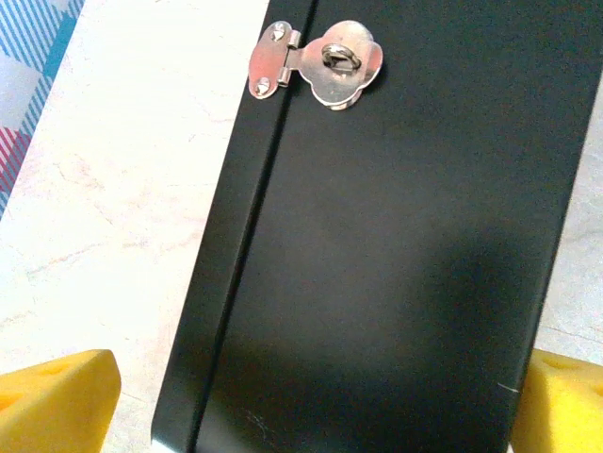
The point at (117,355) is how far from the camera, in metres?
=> 0.355 metres
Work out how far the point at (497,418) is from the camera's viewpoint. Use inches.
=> 2.9 inches
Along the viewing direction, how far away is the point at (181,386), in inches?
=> 4.0 inches
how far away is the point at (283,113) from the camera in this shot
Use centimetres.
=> 10.3 centimetres
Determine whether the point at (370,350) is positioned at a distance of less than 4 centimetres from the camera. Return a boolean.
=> false
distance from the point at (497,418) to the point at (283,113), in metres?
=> 0.088 metres
